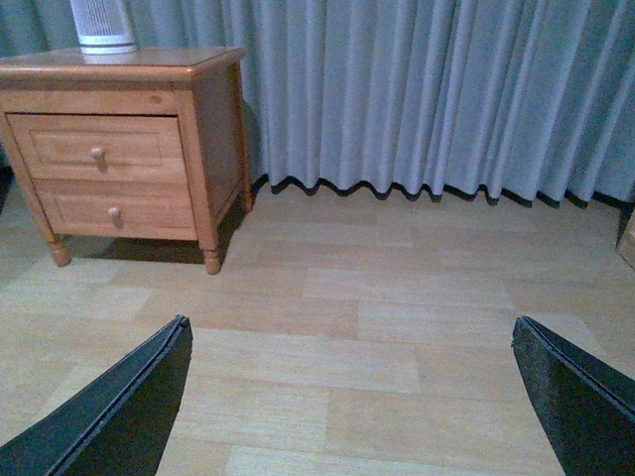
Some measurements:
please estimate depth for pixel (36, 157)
Maybe 855 mm.

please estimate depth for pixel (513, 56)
Maybe 1033 mm.

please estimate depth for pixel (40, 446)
Maybe 61 mm.

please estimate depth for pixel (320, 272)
Maybe 1042 mm.

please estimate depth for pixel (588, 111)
Maybe 1065 mm.

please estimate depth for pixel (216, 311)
Maybe 903 mm.

